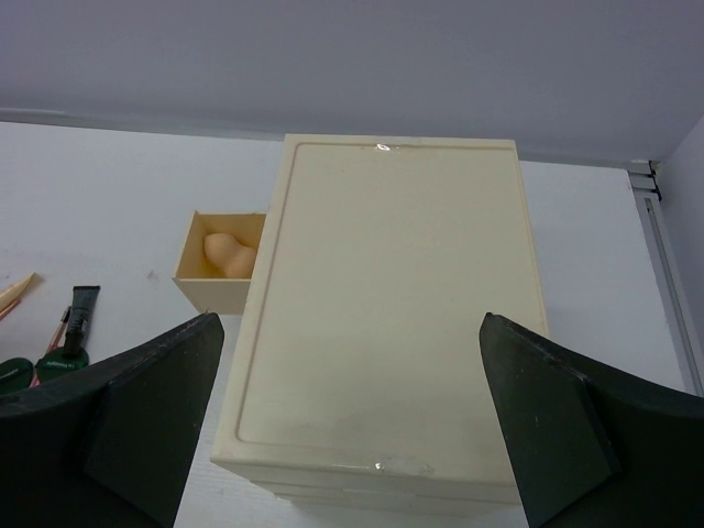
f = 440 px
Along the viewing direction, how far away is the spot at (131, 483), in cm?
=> Its depth is about 9.0 cm.
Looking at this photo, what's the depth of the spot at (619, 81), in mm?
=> 532 mm, roughly.
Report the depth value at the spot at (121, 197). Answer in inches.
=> Roughly 24.2 in.
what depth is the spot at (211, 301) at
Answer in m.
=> 0.390 m, roughly.
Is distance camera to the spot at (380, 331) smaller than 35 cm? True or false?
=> true
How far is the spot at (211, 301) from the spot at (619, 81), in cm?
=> I'd say 54.8 cm.
